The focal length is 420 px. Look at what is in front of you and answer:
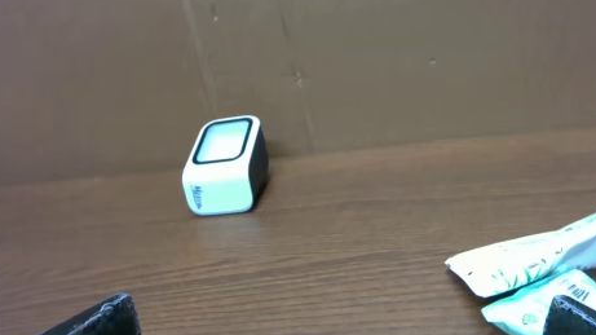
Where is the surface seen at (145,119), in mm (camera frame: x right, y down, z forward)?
(-252, -80, 726)

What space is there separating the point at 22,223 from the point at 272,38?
47.0 cm

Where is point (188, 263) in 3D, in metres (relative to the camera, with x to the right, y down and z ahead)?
(-0.118, 0.104, 0.469)

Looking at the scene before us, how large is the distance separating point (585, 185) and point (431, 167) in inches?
6.98

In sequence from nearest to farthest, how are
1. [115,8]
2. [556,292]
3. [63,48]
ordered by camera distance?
[556,292] → [115,8] → [63,48]

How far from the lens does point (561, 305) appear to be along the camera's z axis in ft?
0.273

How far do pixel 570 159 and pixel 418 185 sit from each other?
18.4cm

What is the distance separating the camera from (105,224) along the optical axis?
60.4cm

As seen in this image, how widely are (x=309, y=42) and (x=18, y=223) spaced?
20.45 inches

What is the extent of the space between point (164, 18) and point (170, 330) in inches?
17.76

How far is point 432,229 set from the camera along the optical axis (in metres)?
0.418

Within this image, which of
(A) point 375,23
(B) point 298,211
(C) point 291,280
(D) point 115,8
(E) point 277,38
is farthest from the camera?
(D) point 115,8

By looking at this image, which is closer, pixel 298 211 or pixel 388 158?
pixel 298 211

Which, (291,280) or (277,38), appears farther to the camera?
(277,38)

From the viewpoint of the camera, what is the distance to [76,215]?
654 millimetres

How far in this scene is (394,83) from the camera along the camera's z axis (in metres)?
0.587

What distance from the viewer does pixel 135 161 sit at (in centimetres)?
77.1

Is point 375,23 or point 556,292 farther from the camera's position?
point 375,23

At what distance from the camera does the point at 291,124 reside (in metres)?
0.660

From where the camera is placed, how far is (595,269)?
0.315m

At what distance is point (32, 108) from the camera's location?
778 mm

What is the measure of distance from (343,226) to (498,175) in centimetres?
19.8

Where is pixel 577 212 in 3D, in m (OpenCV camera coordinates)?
(0.273, 0.044, 0.384)
